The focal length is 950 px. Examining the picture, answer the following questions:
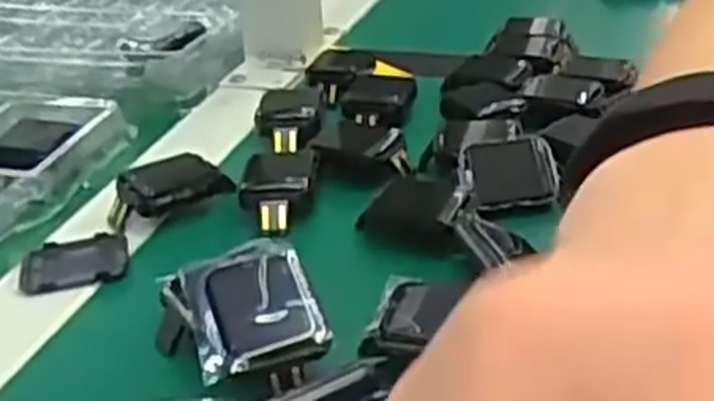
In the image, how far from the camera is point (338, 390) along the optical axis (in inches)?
10.78

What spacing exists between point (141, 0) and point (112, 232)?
1.010 ft

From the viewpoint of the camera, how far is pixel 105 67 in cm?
53.3

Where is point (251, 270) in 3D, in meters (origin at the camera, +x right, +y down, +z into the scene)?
(-0.034, 0.023, 0.319)

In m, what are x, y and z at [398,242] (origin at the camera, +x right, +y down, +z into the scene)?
(0.017, 0.016, 0.374)

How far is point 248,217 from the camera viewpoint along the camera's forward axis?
1.313 ft

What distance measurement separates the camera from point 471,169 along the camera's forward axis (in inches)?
15.79

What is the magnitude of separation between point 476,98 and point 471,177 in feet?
0.25

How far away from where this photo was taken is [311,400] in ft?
0.89

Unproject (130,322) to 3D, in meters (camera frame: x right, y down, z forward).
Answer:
(-0.081, 0.044, 0.354)

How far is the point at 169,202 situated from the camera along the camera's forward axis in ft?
1.33

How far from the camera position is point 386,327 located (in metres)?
0.31

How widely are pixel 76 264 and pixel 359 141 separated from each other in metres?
0.13

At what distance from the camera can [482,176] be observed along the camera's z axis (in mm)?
398

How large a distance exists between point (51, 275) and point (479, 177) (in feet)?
0.57

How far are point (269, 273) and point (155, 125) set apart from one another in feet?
0.77

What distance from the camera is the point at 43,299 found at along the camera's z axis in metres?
0.37

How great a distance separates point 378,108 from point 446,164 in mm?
60
